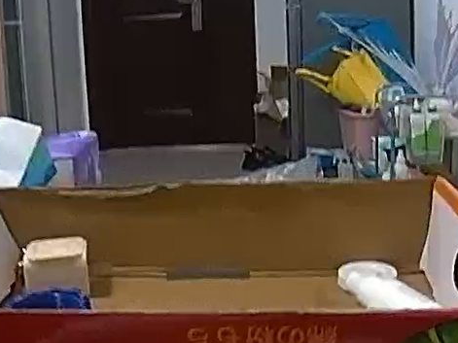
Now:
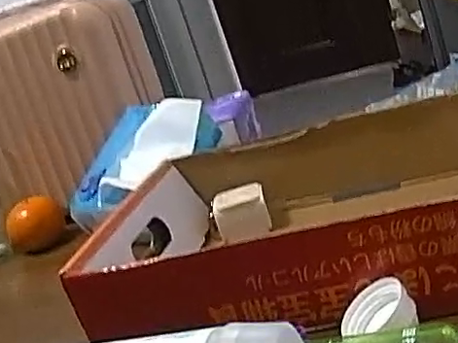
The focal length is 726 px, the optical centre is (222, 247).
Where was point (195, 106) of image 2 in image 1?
[34, 133]
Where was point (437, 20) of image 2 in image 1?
[302, 112]
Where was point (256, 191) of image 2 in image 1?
[79, 247]
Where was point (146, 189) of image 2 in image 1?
out of view
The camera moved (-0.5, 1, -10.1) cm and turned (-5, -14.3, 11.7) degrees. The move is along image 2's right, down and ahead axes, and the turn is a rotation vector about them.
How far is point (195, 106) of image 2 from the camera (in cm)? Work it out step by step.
Match in image 1: (34, 133)
Lens distortion: too large to triangulate
Estimated depth: about 66.2 cm
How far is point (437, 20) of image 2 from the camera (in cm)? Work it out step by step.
Match in image 1: (302, 112)
Lens distortion: too large to triangulate
Estimated depth: about 308.0 cm
